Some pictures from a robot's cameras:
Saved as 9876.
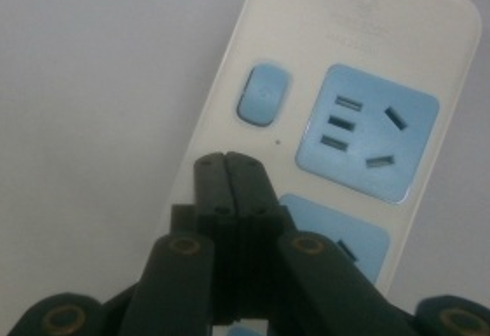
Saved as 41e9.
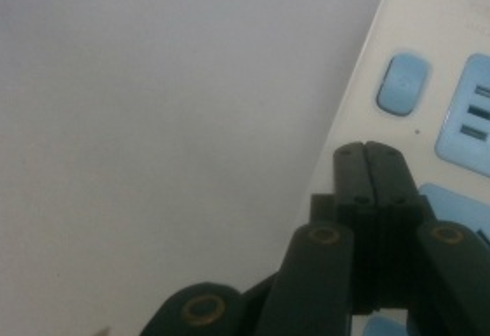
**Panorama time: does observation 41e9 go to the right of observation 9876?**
no

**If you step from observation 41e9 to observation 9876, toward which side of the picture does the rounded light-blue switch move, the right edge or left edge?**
left edge

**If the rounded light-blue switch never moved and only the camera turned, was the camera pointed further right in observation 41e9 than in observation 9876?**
no

